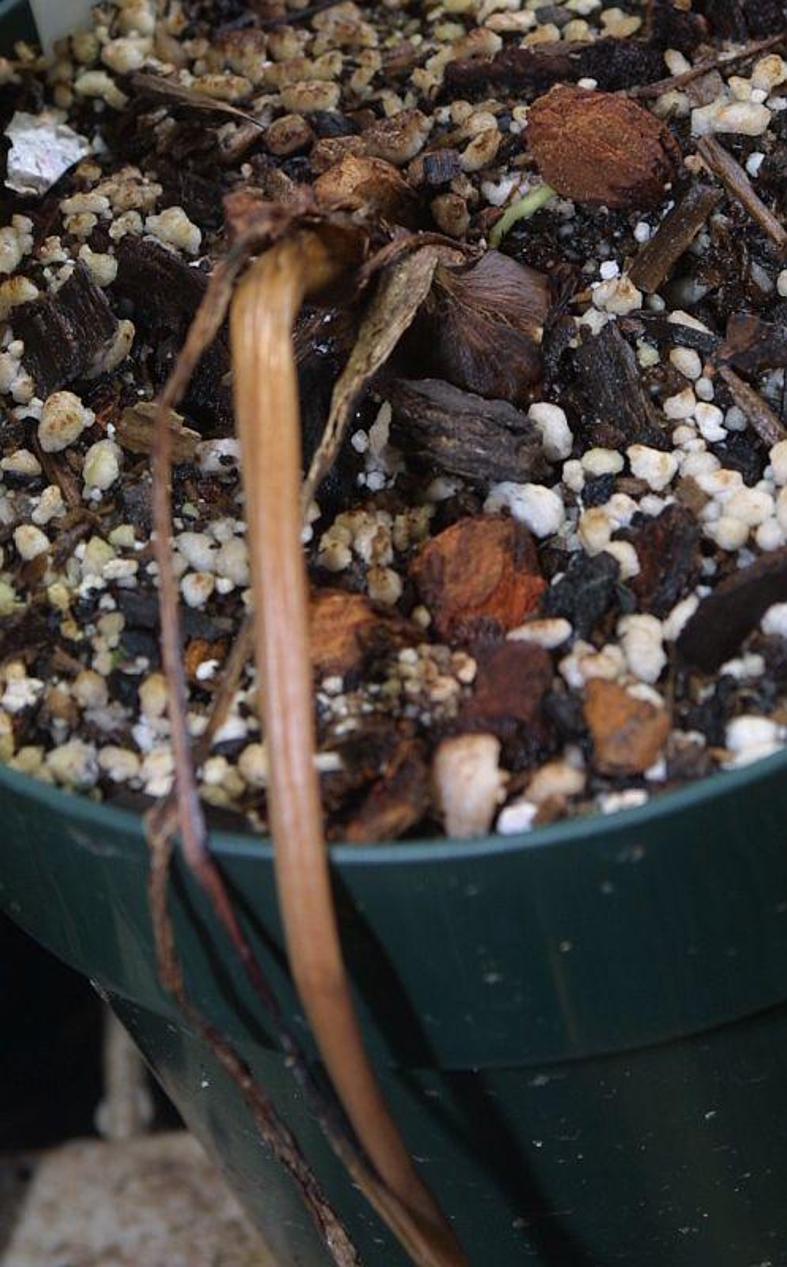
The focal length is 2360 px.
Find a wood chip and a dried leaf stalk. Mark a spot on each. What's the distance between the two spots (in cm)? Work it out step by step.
Wood chip: at (466, 433), depth ≈ 30.8 cm
Dried leaf stalk: at (372, 347), depth ≈ 29.7 cm
Difference in the image plane ≈ 1.6 cm
Depth difference = 30.8 − 29.7 = 1.1 cm
Distance = √(difference in the image plane² + depth difference²) = √(1.6² + 1.1²) = 1.9 cm
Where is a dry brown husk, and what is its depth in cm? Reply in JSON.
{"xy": [486, 327], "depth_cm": 31.6}
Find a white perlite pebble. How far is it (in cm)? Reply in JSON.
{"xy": [467, 783], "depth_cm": 27.3}
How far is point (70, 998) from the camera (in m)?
0.466
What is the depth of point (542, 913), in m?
0.264
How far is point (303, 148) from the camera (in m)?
0.355
